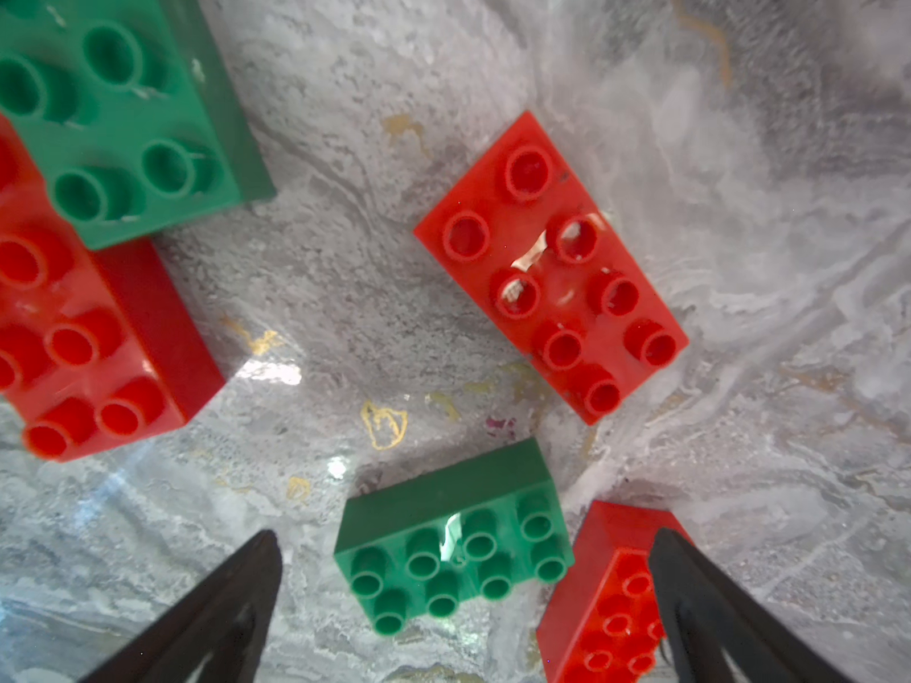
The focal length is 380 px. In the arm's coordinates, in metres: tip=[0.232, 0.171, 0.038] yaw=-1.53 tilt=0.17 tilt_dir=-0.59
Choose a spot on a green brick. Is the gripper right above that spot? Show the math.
Green brick: at (448, 555)
Going straight down, the gripper lands at: (460, 517)
Offset right in the picture ≈ -0.004 m
Offset up in the picture ≈ -0.013 m
Picture right, in the arm's axes = (cos(yaw), sin(yaw)) = (cos(-1.53), sin(-1.53)) = (0.041, -0.999)
Picture up, in the arm's axes = (-sin(yaw), cos(yaw)) = (0.999, 0.041)
Move = offset right * picture right + offset up * picture up = -0.004 * (0.041, -0.999) + (-0.013) * (0.999, 0.041) = (-0.013, 0.003) m
Target = tip + move = (0.232, 0.171) + (-0.013, 0.003) = (0.219, 0.174) m
Distance to move = sqrt((-0.013)^2 + 0.003^2) = 0.013 m
Lined up (within 0.02 m)? 0.013 < 0.02, so yes
